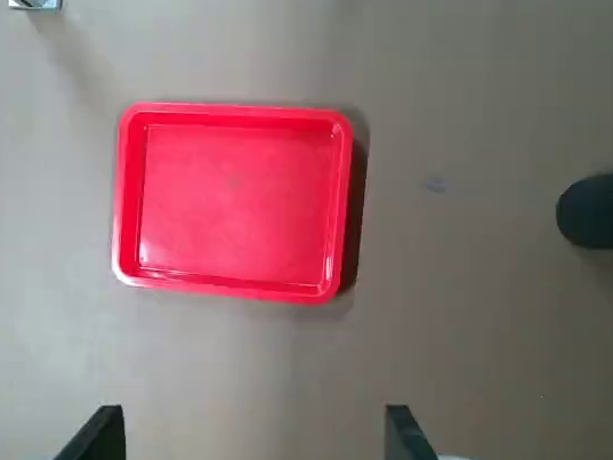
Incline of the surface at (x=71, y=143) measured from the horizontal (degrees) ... 0°
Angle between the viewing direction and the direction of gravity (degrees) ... 5°
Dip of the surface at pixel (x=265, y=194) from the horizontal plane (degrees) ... 0°
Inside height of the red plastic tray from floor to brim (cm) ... 3.0 cm
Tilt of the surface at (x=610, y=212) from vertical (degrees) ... 3°
